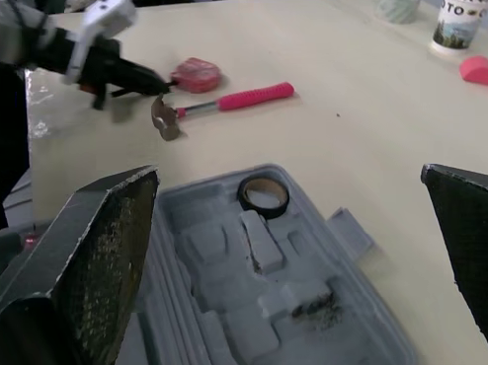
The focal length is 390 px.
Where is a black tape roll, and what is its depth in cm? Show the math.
Location: (257, 183)
Opposite edges: (239, 185), (287, 206)
Size in pixels = sqrt((287 - 239)**2 + (206 - 185)**2) = 52 px
Actual size ~ 4.4 cm
Distance = focal length * actual size / size in pixels = 390 * 4.4 / 52 = 33.0 cm
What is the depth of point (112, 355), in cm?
7.0
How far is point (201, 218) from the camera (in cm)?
31.1
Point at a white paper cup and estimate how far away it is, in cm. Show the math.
Location: (461, 17)
Opposite edges: (449, 54), (465, 1)
Size in pixels = sqrt((465 - 449)**2 + (54 - 1)**2) = 55 px
Actual size ~ 8.0 cm
Distance = focal length * actual size / size in pixels = 390 * 8.0 / 55 = 56.7 cm
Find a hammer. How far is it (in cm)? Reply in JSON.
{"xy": [165, 115], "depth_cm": 41.8}
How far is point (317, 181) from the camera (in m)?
0.361
